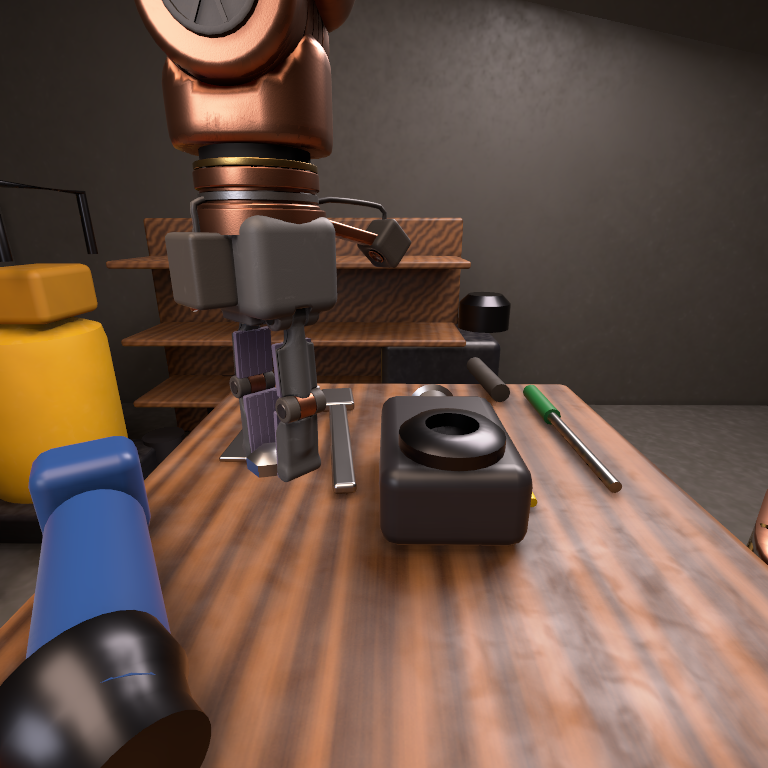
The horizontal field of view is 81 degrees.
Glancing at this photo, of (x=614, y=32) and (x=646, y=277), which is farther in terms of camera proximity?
(x=646, y=277)

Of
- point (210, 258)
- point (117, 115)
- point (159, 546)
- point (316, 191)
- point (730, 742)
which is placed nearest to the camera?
point (210, 258)

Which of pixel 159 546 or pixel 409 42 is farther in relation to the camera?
pixel 409 42

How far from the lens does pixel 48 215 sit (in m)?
2.49

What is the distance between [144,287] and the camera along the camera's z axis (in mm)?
2619

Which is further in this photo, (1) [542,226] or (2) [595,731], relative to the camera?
(1) [542,226]

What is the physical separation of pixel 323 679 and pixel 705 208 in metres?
3.02

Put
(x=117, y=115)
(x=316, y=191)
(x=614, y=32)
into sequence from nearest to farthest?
1. (x=316, y=191)
2. (x=614, y=32)
3. (x=117, y=115)

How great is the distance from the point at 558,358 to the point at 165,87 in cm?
278.4

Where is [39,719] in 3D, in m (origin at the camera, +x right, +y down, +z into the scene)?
(-0.164, 0.160, 0.213)

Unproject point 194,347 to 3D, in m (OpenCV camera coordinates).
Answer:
(-0.969, -0.187, 2.290)

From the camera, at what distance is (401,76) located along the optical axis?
88.91 inches

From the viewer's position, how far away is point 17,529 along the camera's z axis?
1.55m

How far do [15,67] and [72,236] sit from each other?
81.8 centimetres

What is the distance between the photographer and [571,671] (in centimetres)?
32.5

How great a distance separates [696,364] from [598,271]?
87.8 centimetres

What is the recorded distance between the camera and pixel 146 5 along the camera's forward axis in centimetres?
17.9

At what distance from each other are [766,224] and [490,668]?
10.316ft

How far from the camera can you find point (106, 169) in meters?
2.41

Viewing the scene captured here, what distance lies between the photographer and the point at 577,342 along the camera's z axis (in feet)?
8.85

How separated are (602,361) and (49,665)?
293.7 centimetres

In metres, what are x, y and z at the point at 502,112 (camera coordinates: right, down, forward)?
(0.610, -1.398, 2.305)

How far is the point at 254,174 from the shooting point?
20.7 cm
